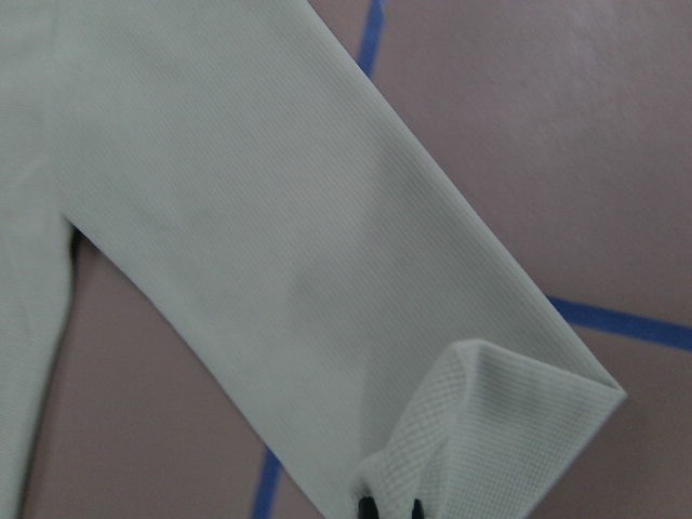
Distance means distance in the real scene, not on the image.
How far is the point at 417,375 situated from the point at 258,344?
8.1cm

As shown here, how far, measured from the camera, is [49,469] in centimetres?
27.1

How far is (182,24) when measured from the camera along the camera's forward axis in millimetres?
289

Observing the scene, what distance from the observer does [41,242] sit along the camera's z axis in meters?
0.287

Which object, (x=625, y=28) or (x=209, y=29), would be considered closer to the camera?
(x=625, y=28)

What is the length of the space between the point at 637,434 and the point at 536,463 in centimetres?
4.6

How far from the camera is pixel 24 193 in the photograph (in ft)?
0.961

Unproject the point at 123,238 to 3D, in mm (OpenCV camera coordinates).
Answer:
(-125, -11, 279)

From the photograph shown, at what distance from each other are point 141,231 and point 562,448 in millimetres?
235

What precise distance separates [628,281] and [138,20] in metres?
0.300

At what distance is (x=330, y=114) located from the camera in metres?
0.261

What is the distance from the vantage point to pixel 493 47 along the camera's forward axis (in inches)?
9.73

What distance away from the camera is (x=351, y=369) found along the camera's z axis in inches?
9.55

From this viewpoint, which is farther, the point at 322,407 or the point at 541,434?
the point at 322,407

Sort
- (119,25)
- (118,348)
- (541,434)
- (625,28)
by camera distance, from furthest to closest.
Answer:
(119,25)
(118,348)
(625,28)
(541,434)

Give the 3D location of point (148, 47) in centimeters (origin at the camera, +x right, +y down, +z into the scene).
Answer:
(-11.6, -12.3, 29.2)

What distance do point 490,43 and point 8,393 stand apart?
0.320 m

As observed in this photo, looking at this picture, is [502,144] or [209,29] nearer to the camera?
[502,144]

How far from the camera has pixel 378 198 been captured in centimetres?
25.0

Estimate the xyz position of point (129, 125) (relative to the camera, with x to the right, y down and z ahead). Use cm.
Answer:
(-12.5, -7.6, 28.7)

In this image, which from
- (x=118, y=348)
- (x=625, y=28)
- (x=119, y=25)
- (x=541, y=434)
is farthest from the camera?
(x=119, y=25)

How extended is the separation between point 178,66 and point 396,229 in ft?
0.520

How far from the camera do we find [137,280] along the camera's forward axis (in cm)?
27.4
